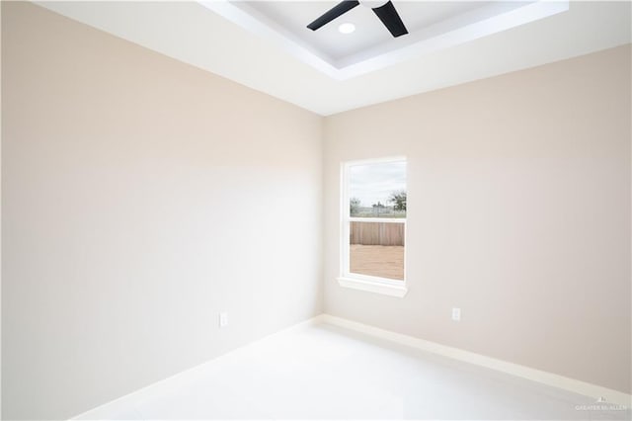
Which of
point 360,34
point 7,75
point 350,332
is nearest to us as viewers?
point 7,75

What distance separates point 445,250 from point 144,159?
8.97 feet

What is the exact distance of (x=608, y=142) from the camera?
2.27m

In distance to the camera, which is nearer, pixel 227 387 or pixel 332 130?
pixel 227 387

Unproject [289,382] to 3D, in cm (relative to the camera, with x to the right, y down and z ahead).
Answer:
(-21, 138, 250)

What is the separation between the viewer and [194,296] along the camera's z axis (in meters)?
2.61

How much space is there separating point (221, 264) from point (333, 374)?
1358 mm

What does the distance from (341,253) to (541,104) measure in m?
2.44

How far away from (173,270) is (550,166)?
3.13 m

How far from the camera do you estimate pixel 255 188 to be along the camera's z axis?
123 inches

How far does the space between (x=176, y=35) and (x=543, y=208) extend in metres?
3.06

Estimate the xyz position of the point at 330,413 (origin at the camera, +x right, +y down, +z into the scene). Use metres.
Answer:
(0.10, 1.38, 2.12)

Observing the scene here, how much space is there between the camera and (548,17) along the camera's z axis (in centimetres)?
190

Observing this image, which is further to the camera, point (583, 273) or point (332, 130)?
point (332, 130)

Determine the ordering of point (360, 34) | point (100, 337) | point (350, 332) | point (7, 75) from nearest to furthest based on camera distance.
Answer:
1. point (7, 75)
2. point (100, 337)
3. point (360, 34)
4. point (350, 332)

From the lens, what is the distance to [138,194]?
2.28 meters

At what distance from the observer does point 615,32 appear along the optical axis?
6.75 feet

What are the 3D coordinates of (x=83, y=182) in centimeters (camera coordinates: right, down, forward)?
(-150, -18, 201)

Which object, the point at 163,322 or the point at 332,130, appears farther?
the point at 332,130

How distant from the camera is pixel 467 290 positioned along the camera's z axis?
9.46ft

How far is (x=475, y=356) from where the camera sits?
9.23ft

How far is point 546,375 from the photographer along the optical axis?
8.14 ft

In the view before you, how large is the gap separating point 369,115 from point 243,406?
303 cm
